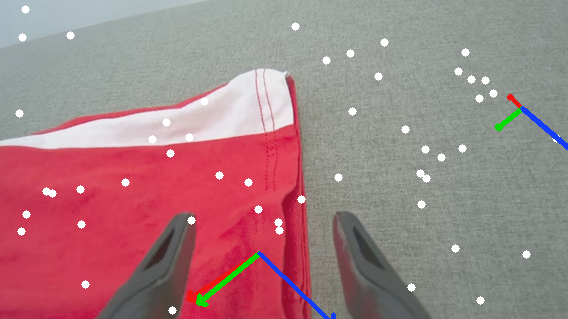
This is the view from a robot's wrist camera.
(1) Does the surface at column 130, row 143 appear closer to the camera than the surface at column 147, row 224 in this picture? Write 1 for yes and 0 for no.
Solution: 0
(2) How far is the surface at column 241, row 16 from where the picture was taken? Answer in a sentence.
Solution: Measured from the camera, the surface at column 241, row 16 is 31.1 centimetres away.
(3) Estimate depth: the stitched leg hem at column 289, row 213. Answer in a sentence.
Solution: By my estimate, the stitched leg hem at column 289, row 213 is 15.5 centimetres from the camera.
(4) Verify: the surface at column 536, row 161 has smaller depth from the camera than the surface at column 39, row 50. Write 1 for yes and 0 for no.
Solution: 1
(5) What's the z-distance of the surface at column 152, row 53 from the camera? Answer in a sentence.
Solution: The surface at column 152, row 53 appears at a camera distance of 29.1 centimetres.
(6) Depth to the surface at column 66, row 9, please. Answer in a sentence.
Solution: The depth of the surface at column 66, row 9 is 55.9 centimetres.
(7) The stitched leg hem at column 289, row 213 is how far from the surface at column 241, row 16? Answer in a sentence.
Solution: As the crow flies, the surface at column 241, row 16 to the stitched leg hem at column 289, row 213 is 22.0 centimetres.
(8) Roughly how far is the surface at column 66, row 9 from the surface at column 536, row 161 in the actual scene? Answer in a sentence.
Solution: The surface at column 66, row 9 and the surface at column 536, row 161 are 66.2 centimetres apart.
